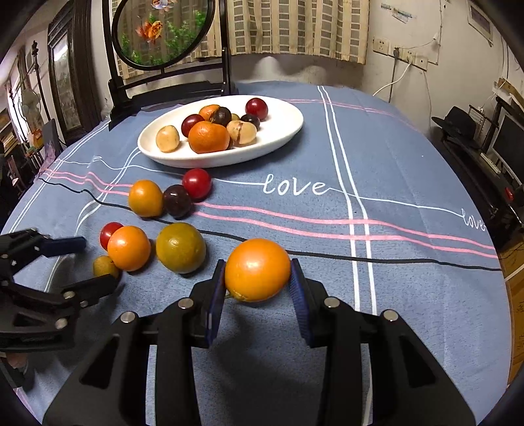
For this image, determine the depth of the blue tablecloth at <409, 157>.

~23.1 cm

Guess how far the orange fruit at <257, 268> is from the lens.

~10.1 cm

Width of the orange fruit at <257, 268> please.

~3.6 cm

